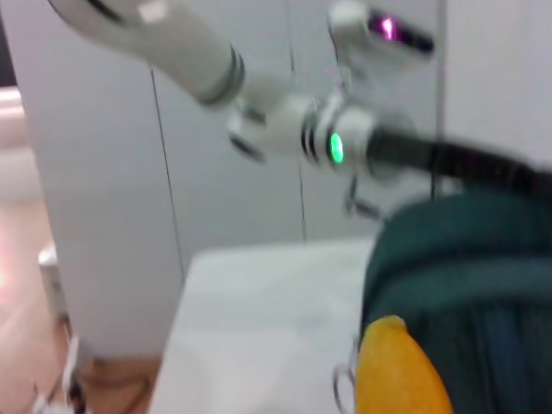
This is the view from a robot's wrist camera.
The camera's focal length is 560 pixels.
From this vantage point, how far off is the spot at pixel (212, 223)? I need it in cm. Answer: around 163.1 centimetres
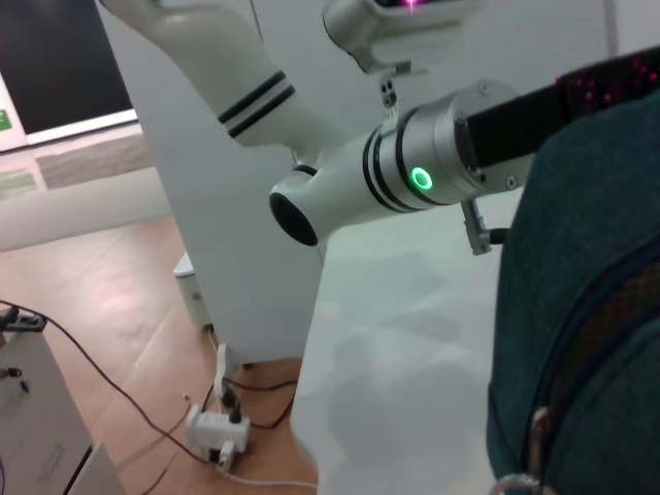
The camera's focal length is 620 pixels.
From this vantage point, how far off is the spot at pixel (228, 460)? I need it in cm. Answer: around 164.1 centimetres
